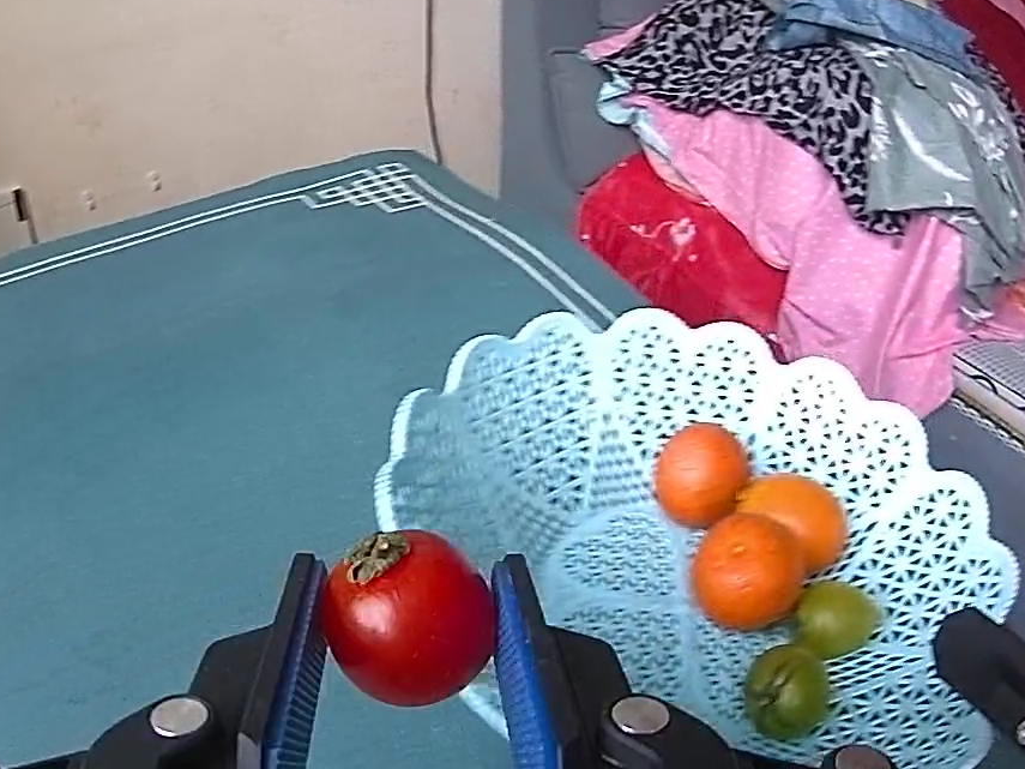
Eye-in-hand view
> Were both items moved onto the same ray from the camera without changing their distances, which would be the occluded one, the large red tomato seen at <408, 612> or the green tomato seen at <787, 688>?
the green tomato
> Which direction, right or left, should a viewer glance to move from the large red tomato seen at <408, 612> over to the orange seen at <700, 470> in this picture?
right
> If a tool sweeps the orange seen at <700, 470> rightward in the camera image, does the orange seen at <700, 470> get closer to the large red tomato seen at <408, 612>?
no
